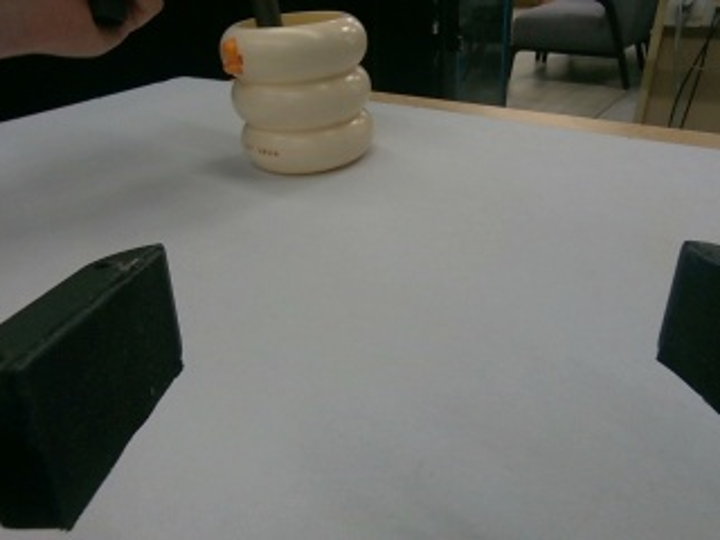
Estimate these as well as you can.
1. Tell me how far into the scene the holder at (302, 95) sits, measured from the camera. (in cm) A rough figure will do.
33 centimetres.
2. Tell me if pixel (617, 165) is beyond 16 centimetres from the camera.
Yes.
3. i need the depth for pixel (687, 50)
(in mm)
1229 millimetres.
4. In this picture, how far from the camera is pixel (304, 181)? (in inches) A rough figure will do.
14 inches.
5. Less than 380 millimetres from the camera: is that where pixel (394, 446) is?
Yes.
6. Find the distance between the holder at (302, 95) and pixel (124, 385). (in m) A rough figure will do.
0.29 metres.
